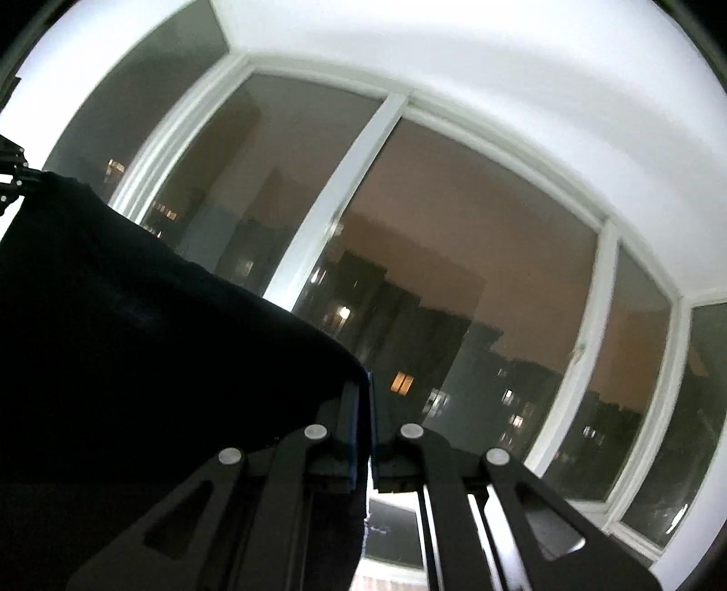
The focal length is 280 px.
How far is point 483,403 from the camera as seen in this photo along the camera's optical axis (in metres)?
0.530

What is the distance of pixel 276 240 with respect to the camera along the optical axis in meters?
0.564

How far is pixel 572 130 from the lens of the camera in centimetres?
45.8

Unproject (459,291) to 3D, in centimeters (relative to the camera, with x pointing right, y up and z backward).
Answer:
(19.7, 2.6, -55.0)

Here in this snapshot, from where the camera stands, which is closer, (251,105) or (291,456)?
(291,456)

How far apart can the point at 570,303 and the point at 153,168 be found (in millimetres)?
1182

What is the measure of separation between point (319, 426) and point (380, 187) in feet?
1.921

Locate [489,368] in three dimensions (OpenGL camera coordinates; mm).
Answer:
(266, -135, -536)

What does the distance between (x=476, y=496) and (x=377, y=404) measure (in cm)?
4.5

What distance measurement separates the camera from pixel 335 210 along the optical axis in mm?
548

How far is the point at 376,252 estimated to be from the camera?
560 millimetres

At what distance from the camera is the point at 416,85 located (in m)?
0.571

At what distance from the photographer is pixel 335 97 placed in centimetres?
61.6

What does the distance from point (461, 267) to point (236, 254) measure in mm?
485

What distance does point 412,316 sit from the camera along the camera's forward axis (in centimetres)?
54.8

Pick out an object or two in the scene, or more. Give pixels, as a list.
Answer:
- garment [150, 346]
- large bay window [455, 255]
- white ceiling [455, 59]

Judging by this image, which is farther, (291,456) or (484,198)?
(484,198)
